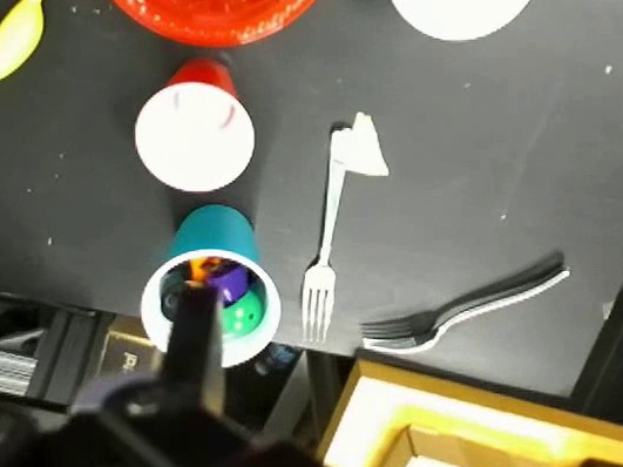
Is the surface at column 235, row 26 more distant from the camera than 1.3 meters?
no
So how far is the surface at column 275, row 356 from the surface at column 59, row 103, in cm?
102 centimeters
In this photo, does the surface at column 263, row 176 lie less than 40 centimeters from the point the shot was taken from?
no
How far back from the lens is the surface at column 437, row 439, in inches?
31 inches
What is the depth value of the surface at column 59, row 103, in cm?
66 centimeters
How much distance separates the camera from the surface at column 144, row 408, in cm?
11 centimeters
